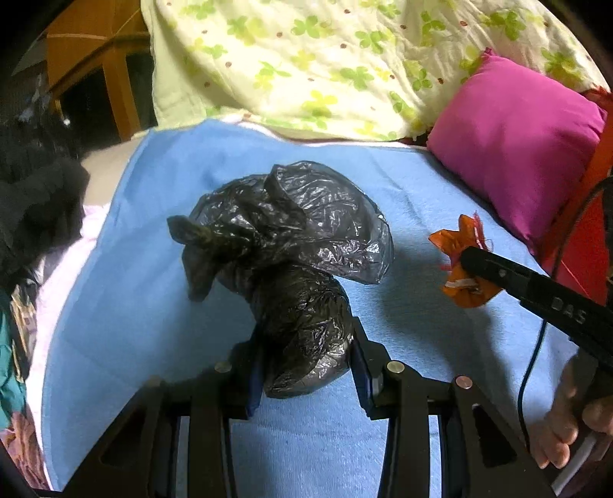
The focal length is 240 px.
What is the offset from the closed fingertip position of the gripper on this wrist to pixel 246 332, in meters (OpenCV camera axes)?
(-0.053, 0.028, 0.071)

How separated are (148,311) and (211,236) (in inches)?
7.59

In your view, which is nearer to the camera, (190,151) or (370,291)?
(370,291)

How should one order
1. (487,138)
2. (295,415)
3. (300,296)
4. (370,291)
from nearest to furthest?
(300,296) < (295,415) < (370,291) < (487,138)

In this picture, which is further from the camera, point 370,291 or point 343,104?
point 343,104

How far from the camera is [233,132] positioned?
39.0 cm

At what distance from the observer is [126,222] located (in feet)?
1.016

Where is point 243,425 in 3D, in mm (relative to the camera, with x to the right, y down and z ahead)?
(-49, 129, 149)

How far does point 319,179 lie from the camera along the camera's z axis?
0.109 metres

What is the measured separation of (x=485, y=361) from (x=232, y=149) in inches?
18.99

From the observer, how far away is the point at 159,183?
34.0cm

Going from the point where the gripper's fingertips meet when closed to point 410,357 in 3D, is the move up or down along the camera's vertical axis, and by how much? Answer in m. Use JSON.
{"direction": "down", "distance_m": 0.047}

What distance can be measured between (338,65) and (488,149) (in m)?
0.507

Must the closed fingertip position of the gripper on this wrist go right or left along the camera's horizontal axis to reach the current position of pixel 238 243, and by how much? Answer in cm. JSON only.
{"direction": "left", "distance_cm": 2.7}

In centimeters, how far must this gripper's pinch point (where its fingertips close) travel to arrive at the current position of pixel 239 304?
11.1

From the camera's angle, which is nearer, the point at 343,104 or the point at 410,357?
the point at 410,357

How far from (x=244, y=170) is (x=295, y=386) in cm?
36.6

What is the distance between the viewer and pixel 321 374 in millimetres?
88

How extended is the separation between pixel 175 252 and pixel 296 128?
41.3 cm

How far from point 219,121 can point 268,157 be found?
13.5 centimetres

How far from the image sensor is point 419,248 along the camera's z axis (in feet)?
0.833

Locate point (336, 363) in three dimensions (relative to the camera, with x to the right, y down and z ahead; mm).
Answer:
(13, 42, 92)

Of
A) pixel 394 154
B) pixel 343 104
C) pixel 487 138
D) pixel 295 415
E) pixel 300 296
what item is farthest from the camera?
pixel 343 104

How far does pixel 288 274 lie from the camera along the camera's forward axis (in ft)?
0.318

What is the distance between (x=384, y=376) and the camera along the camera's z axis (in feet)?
0.243

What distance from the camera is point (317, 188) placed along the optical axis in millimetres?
108

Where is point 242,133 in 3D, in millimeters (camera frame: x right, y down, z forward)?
(-123, -253, 399)
